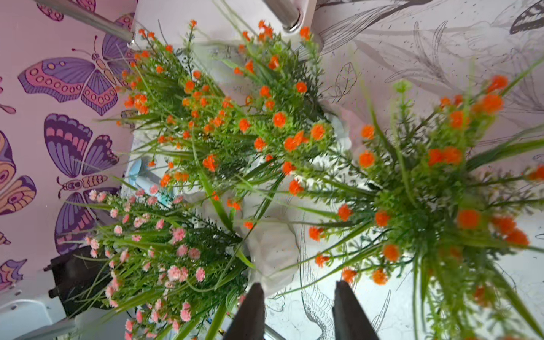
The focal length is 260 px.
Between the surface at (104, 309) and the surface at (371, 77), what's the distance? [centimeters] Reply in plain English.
Measured in 3D, the distance from the surface at (104, 309) to the surface at (371, 77) is 50.4 cm.

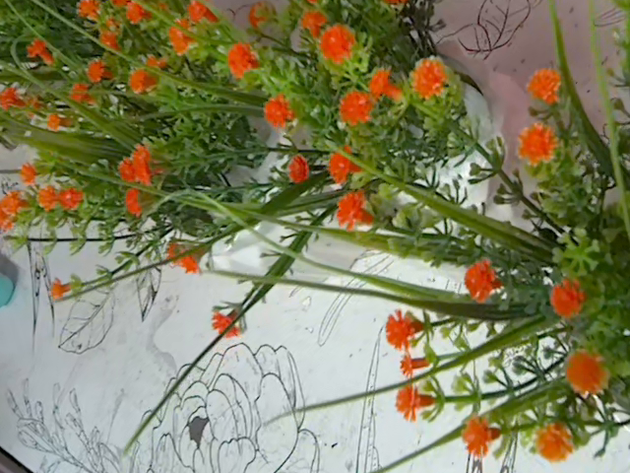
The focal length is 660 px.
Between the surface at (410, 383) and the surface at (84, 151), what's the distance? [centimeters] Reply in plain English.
Measured in 3D, the distance from the surface at (410, 383) to the surface at (84, 151) is 16.1 cm.

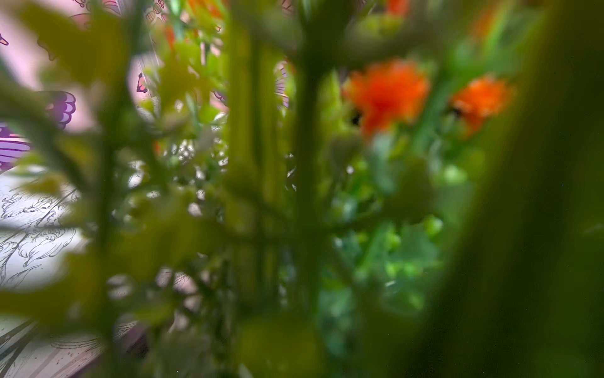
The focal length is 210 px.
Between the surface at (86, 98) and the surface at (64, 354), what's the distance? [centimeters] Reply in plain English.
Measured in 3D, the distance from the surface at (86, 98) to the surface at (64, 354) is 24.2 cm.

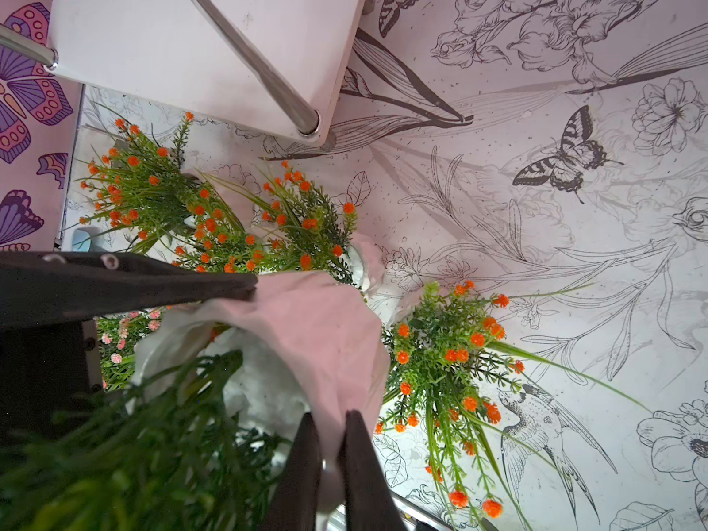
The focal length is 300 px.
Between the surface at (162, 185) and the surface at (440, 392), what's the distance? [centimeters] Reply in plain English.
Measured in 3D, the distance from the surface at (162, 185) to the surface at (440, 392) is 30.0 cm.

